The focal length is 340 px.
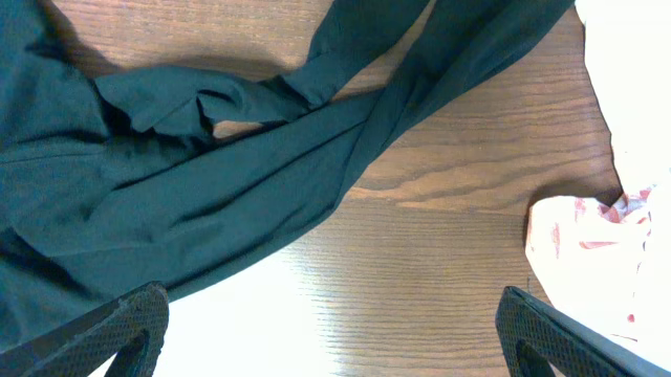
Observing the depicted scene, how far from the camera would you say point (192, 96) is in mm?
282

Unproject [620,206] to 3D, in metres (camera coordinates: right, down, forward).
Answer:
(0.268, 0.019, 0.313)

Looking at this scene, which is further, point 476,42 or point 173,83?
point 476,42

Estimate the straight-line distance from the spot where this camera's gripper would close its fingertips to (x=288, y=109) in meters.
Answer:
0.228

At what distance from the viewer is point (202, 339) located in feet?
1.005

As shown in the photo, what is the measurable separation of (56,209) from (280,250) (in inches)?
7.76

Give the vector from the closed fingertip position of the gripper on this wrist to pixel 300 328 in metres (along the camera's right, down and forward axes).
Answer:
(-0.029, 0.095, 0.216)

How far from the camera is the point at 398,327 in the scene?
31.5cm

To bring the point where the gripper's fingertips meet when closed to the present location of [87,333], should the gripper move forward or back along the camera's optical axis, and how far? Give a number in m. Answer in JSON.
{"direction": "back", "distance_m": 0.028}

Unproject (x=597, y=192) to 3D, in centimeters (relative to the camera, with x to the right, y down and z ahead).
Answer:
(25.5, 0.5, 32.4)

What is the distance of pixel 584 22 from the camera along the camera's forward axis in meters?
0.321

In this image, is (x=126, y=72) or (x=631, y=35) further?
(x=631, y=35)

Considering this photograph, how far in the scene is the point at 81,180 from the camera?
29.2 cm

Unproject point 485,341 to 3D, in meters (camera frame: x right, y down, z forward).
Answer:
(0.145, 0.147, 0.319)

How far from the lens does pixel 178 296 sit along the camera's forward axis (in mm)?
302

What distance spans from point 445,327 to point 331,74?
0.836 ft

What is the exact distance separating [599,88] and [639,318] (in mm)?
212

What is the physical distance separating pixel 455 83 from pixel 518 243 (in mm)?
162

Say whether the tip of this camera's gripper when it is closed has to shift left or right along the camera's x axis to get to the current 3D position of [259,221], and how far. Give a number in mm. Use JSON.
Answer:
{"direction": "left", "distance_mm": 65}

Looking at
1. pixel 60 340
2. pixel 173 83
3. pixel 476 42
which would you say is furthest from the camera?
pixel 476 42

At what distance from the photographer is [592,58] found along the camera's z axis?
12.53 inches

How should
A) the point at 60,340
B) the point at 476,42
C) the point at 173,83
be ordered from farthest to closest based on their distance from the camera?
the point at 476,42 → the point at 173,83 → the point at 60,340

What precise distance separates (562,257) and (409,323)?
144 mm

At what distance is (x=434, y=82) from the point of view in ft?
1.011

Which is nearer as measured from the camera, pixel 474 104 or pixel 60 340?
pixel 60 340

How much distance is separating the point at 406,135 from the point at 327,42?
0.109m

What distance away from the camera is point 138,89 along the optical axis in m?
0.282
